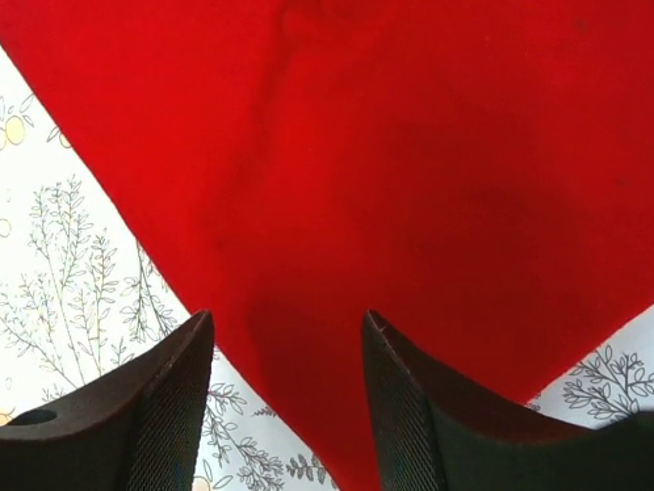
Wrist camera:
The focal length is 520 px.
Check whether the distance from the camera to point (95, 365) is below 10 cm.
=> nope
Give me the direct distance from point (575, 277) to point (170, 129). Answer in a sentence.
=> The actual distance between point (575, 277) and point (170, 129) is close to 14.2 cm.
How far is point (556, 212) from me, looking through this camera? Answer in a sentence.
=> Point (556, 212) lies at roughly 15.0 cm from the camera.
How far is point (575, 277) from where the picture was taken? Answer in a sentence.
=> The estimated depth of point (575, 277) from the camera is 15.0 cm.
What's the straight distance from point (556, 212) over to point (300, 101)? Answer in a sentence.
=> As the crow flies, point (556, 212) to point (300, 101) is 8.6 cm.
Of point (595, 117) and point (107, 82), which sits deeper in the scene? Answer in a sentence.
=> Comparing point (595, 117) with point (107, 82), the object at greater depth is point (107, 82).
